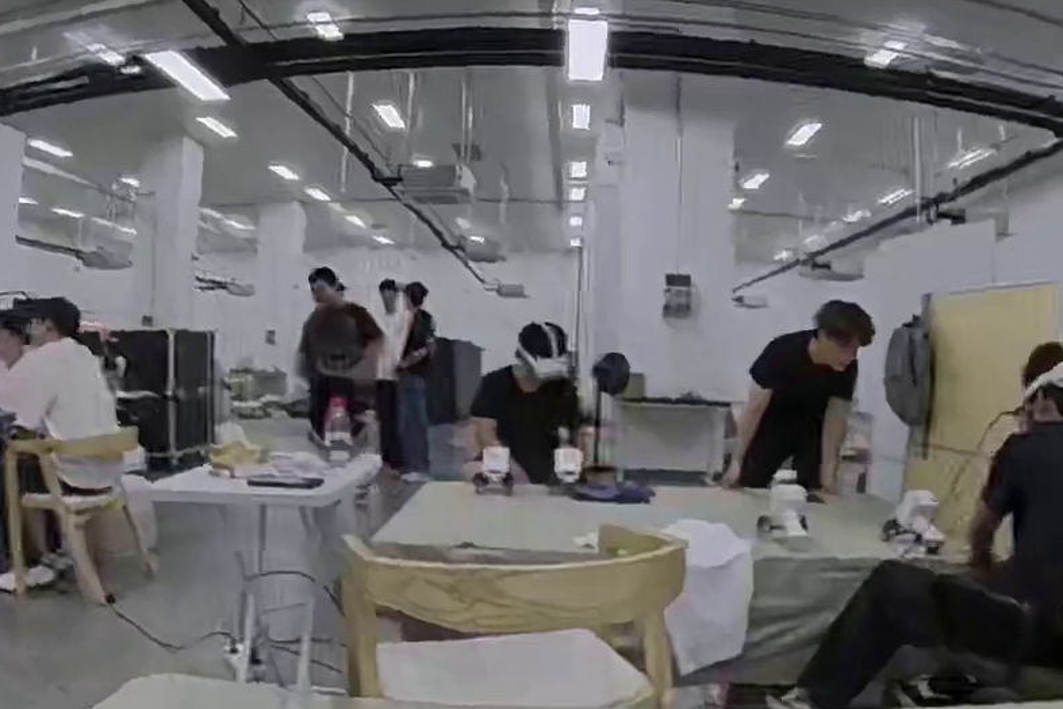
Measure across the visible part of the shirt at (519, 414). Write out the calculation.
Physical size ≈ 43.9 cm
Opposite edges: (476, 392), (567, 439)
Size in pixels = √((567 − 476)² + (439 − 392)²) = 102 px
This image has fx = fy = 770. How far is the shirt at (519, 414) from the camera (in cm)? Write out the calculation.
Distance from the camera = focal length × physical size / size in pixels = 770 × 43.9 / 102 = 331.4 cm
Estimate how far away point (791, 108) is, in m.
7.790
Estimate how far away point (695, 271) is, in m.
6.489
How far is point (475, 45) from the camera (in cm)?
568.8
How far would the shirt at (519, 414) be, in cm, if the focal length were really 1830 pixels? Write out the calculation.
Distance from the camera = focal length × physical size / size in pixels = 1830 × 43.9 / 102 = 787.6 cm
